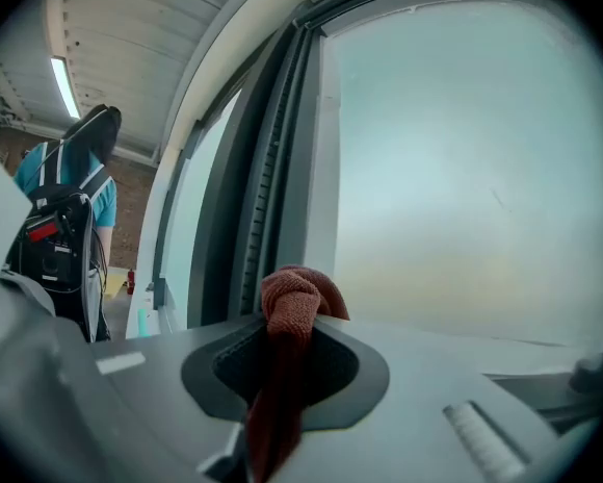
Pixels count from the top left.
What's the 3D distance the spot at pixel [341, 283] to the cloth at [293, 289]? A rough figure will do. 103 mm
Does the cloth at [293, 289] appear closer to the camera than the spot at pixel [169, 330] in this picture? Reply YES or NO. YES
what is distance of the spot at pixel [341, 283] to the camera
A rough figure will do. 180 mm
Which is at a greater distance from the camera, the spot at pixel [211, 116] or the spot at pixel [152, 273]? The spot at pixel [152, 273]
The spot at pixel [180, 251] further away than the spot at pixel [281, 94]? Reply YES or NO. YES
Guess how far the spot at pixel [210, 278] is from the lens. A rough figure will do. 165 mm
